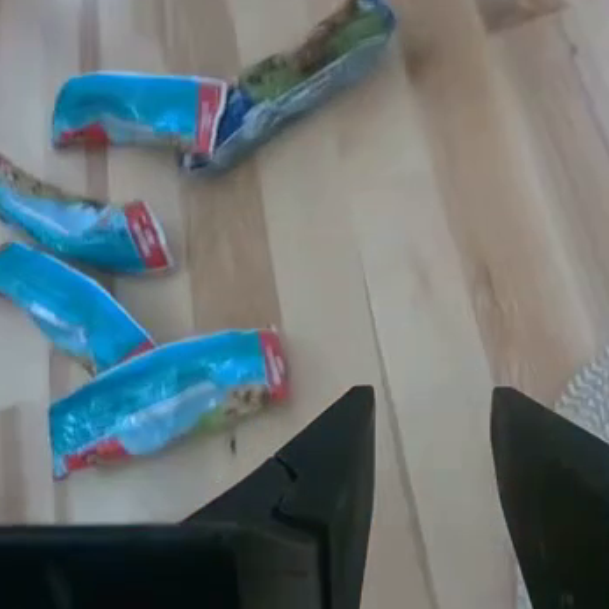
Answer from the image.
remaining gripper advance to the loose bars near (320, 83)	20.4 cm
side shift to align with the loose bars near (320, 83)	4.0 cm to the left
